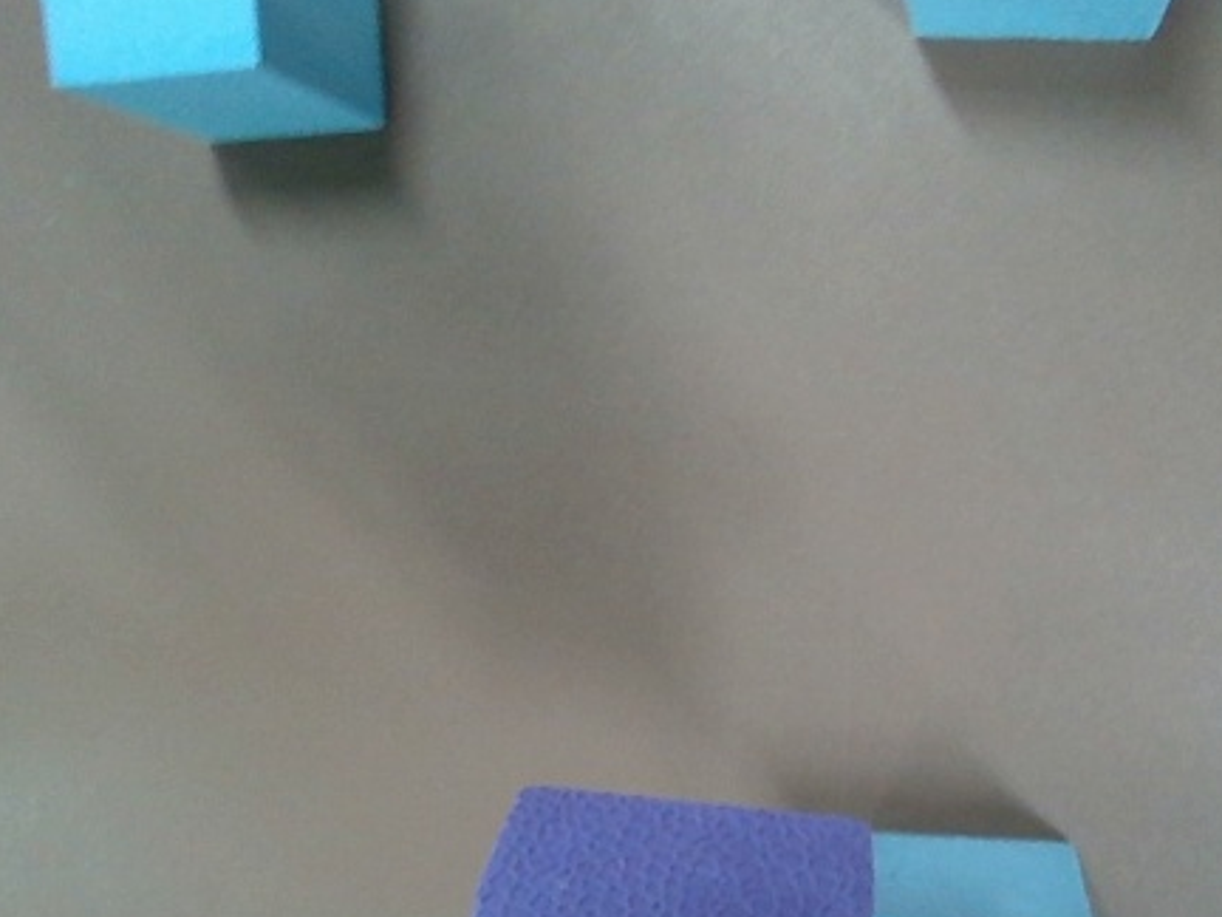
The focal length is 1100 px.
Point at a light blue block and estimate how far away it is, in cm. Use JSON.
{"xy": [213, 35], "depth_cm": 26.2}
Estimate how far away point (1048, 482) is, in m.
0.298
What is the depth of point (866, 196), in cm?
29.3
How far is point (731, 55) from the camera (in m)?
0.293
